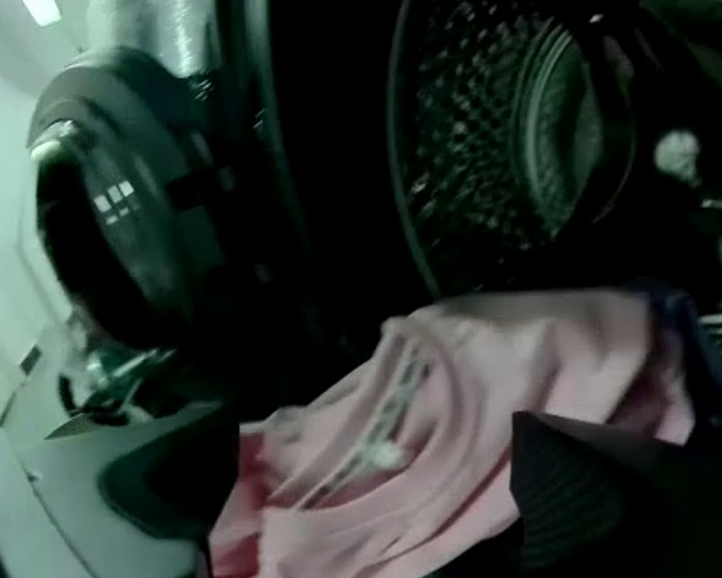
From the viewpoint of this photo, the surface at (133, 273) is 0.207 m away.
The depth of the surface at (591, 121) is 0.273 m.
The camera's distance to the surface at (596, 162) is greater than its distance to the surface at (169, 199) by 0.107 m.
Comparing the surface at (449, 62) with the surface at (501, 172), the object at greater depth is the surface at (501, 172).
